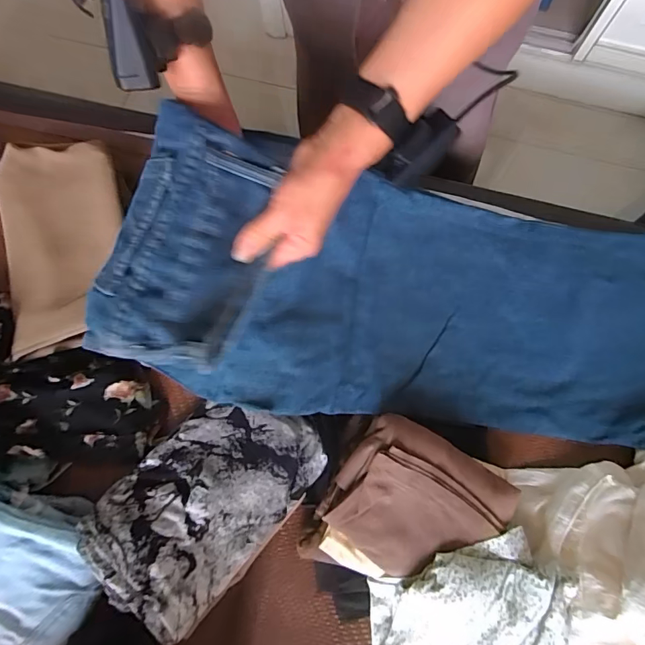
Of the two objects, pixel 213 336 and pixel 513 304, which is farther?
pixel 513 304

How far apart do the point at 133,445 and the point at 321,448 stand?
0.232 m

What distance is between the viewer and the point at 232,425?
55.5 cm

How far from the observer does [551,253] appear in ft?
1.910

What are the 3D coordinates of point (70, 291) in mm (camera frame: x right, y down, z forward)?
(-317, -44, 589)

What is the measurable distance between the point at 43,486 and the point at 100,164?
41.0 centimetres

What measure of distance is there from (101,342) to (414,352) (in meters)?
0.353

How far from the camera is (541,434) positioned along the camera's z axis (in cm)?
54.2

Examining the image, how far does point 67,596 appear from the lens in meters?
0.525

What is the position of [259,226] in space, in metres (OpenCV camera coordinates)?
(-0.048, -0.077, 0.340)

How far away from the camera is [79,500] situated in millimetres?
568

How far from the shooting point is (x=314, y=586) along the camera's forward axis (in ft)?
1.787

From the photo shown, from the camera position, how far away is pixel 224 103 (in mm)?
397

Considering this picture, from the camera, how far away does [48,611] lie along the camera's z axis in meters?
0.522

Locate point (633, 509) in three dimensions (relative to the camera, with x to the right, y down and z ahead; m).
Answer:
(0.366, 0.218, 0.478)

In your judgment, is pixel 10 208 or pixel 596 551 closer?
pixel 596 551

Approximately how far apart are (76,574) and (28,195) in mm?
463

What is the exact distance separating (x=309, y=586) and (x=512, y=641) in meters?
0.232

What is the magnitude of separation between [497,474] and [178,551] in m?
0.380

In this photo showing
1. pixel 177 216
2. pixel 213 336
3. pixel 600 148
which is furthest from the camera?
pixel 600 148

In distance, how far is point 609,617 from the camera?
1.420 ft

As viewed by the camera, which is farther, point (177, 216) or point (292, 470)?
point (292, 470)

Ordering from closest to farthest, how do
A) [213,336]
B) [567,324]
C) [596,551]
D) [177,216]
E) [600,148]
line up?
[213,336]
[177,216]
[596,551]
[567,324]
[600,148]
